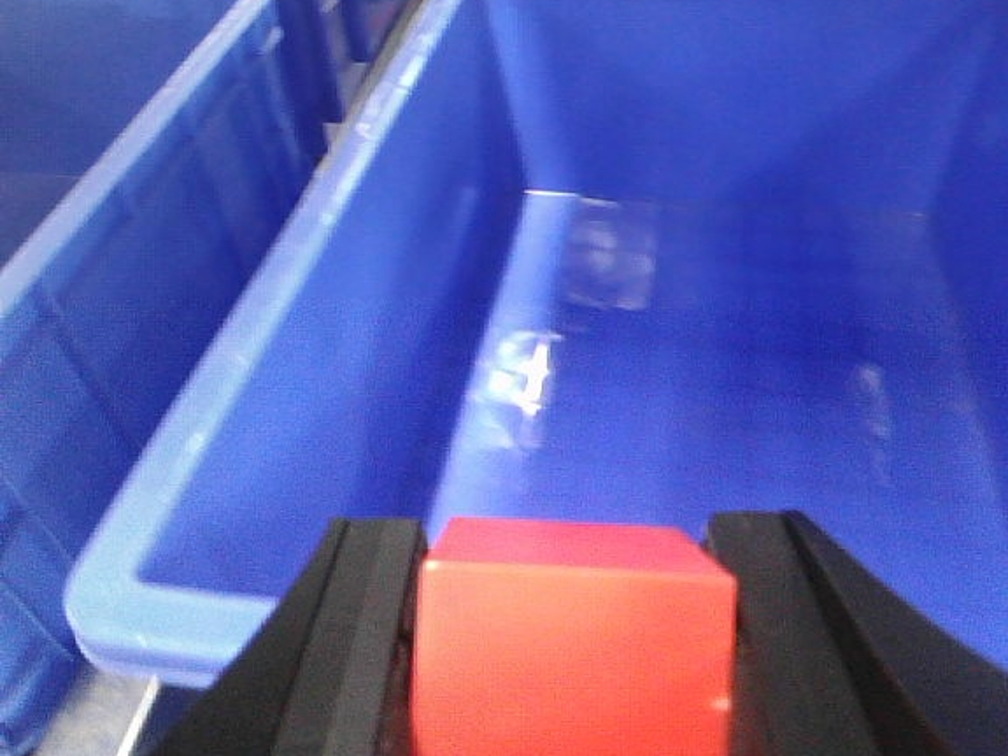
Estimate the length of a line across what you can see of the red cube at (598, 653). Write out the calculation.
Actual size ~ 3.3 cm
Opposite edges: (414, 653), (733, 653)
Apparent size = 733 - 414 = 319 px
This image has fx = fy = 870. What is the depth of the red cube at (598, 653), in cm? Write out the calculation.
Distance from the camera = focal length * actual size / apparent size = 870 * 3.3 / 319 = 9.0 cm
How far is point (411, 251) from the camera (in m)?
0.435
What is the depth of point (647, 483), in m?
0.447
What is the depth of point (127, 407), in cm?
38.8
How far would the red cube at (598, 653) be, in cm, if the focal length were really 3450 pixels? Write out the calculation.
Distance from the camera = focal length * actual size / apparent size = 3450 * 3.3 / 319 = 35.7 cm
